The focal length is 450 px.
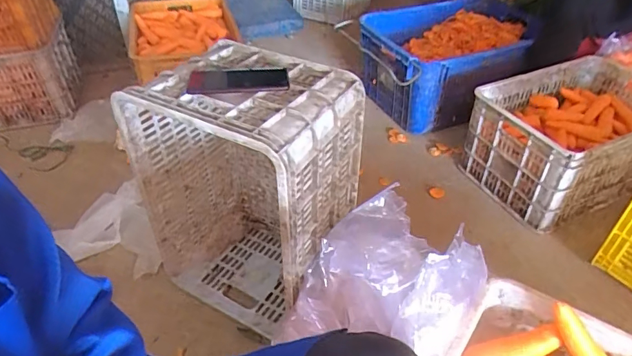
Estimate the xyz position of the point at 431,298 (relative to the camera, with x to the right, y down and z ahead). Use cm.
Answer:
(15.8, 16.5, 61.5)

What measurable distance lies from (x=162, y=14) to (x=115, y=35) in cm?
20.7

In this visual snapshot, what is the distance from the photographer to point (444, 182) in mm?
1342

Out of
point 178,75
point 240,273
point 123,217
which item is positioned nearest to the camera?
point 178,75

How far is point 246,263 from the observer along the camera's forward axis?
3.473ft

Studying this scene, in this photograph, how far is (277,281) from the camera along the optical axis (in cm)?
101.1

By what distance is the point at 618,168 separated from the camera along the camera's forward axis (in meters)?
1.142

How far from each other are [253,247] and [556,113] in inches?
35.18

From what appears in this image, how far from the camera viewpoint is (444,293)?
61.4cm

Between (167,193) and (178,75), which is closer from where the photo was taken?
(178,75)

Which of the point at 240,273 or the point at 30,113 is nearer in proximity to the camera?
the point at 240,273

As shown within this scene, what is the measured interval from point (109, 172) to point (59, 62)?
1.638 ft

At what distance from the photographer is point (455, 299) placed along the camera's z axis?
2.037 feet

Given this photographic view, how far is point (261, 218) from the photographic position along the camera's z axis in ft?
3.709

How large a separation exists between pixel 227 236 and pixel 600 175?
94.5cm

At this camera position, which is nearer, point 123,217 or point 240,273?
point 240,273

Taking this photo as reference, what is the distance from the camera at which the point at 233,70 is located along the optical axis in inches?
30.84

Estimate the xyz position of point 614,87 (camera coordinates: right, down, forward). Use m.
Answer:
(0.890, -0.271, 1.327)

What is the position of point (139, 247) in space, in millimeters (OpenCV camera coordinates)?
(-448, 178, 1144)

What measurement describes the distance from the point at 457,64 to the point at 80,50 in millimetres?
1499

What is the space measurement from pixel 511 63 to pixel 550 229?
0.522 m

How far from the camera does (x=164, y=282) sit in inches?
40.90

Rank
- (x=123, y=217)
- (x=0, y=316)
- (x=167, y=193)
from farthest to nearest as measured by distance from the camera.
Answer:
(x=123, y=217) > (x=167, y=193) > (x=0, y=316)
